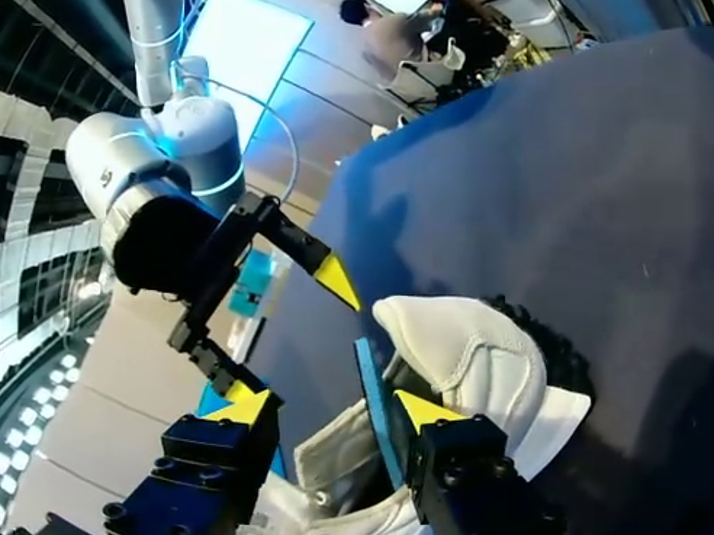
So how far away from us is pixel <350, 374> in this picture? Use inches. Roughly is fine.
14

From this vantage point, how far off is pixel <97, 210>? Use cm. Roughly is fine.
19

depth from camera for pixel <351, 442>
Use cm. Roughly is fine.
16

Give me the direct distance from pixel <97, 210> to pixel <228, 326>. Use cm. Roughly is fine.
231

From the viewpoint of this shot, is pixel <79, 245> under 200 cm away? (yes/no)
no

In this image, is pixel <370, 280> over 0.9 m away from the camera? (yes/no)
no

